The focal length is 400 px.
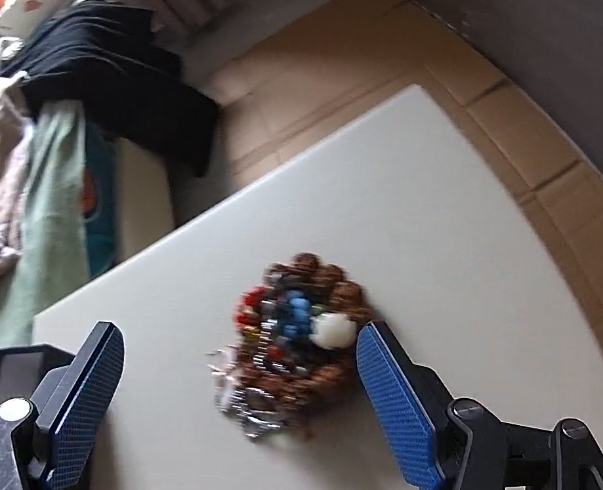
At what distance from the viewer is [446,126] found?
0.247m

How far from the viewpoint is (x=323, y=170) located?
0.281 metres

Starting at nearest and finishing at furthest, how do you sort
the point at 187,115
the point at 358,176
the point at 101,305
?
the point at 358,176 < the point at 101,305 < the point at 187,115

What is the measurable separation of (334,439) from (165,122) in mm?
899

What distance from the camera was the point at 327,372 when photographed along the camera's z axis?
7.37 inches

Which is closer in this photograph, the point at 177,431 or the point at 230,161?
the point at 177,431

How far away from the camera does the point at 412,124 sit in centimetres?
26.1

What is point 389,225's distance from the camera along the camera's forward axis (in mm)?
240

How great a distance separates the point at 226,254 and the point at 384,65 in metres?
0.816

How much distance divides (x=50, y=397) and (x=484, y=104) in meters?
0.866

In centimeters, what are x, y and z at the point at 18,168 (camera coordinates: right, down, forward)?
(-46.3, -12.4, 54.0)

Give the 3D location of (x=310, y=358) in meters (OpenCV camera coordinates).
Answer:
(0.005, 0.058, 0.201)

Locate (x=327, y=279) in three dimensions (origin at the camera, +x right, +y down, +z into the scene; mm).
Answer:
(15, 19, 226)

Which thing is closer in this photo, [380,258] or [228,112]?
[380,258]

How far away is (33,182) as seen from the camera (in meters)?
0.525

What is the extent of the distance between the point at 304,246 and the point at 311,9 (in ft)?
3.916

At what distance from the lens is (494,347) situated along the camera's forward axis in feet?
0.600

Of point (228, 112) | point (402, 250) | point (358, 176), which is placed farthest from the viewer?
point (228, 112)

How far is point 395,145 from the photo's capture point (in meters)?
0.261

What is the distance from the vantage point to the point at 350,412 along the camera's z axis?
0.668ft

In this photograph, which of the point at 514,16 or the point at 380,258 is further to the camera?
the point at 514,16

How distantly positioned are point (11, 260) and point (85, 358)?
0.483 meters

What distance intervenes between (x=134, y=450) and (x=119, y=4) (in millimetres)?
1277
